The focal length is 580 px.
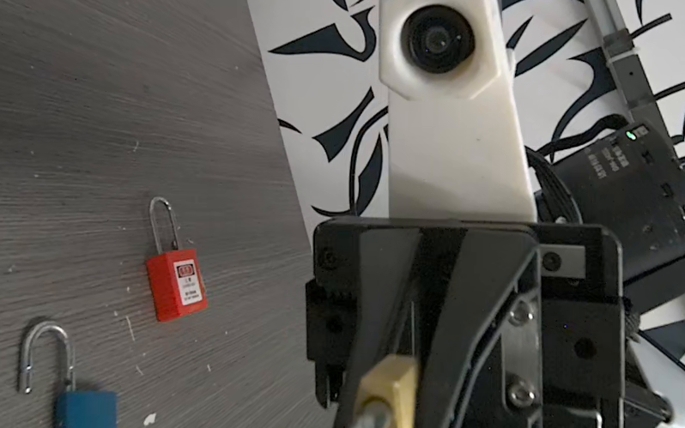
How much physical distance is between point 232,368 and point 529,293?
1.282 feet

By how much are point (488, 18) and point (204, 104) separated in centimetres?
47.8

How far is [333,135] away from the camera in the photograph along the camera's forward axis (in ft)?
2.700

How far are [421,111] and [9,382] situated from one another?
25.9 cm

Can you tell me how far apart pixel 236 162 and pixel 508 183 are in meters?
0.474

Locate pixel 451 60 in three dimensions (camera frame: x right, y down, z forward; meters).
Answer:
(0.032, -0.042, 0.164)

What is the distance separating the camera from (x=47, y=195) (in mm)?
360

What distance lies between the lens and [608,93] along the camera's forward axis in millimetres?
721

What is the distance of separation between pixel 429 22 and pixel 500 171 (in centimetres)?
5.2

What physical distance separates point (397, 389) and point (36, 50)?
37.1 cm

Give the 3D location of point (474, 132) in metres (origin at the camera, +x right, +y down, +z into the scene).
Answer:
(0.041, -0.025, 0.177)

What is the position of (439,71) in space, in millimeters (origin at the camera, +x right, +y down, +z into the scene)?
(29, -40, 165)

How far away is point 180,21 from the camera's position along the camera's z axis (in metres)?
0.588

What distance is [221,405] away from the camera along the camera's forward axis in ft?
1.577

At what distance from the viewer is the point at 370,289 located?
0.156 meters

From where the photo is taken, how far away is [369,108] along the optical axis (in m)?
0.809

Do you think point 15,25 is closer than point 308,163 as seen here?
Yes

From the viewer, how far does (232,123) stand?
64.2cm

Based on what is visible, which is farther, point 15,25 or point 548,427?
point 15,25

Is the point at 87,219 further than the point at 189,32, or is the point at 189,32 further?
the point at 189,32

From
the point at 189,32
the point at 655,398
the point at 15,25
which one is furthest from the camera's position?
the point at 189,32

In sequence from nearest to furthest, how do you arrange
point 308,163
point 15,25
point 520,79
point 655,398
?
point 655,398, point 15,25, point 520,79, point 308,163

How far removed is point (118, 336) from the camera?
15.23 inches
